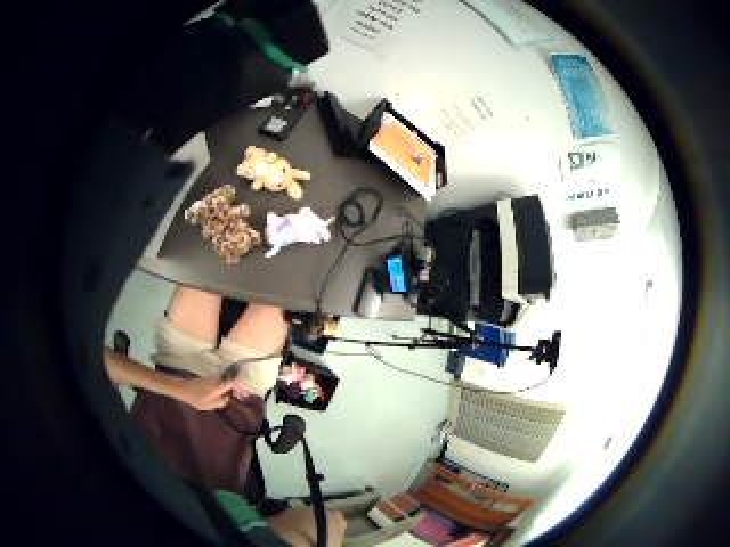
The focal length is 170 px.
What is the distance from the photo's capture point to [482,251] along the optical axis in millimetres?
882

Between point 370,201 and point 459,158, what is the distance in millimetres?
526

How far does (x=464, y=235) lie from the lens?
880 mm

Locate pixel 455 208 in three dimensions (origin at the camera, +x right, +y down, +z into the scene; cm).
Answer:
(58.7, -38.3, 109.2)

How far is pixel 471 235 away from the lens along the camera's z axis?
0.845 m

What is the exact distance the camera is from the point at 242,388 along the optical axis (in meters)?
0.345

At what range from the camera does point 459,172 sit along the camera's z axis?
30.01 inches

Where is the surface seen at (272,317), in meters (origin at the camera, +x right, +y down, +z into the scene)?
(-0.293, 0.164, 0.459)

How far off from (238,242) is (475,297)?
3.284 feet

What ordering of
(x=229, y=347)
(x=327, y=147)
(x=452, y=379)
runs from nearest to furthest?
(x=229, y=347) → (x=327, y=147) → (x=452, y=379)

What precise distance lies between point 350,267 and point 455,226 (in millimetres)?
748

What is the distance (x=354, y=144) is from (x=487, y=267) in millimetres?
881

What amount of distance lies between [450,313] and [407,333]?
3.007 feet

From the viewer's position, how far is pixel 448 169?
2.531 feet

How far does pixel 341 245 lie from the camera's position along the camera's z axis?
0.487 meters

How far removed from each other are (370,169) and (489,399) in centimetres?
279.5

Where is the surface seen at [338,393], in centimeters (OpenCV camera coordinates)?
(-25.4, 103.8, 115.3)

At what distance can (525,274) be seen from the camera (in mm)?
576

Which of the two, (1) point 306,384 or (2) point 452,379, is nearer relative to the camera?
(1) point 306,384

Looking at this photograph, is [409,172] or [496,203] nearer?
[409,172]

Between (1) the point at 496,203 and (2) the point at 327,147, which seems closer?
(2) the point at 327,147

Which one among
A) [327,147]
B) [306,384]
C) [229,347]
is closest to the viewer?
[229,347]

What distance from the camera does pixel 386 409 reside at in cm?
136.7
